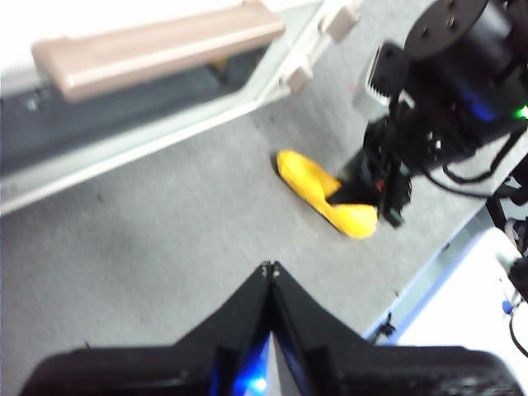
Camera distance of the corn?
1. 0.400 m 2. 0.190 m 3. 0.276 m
1.
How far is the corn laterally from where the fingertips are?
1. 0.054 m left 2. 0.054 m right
2.
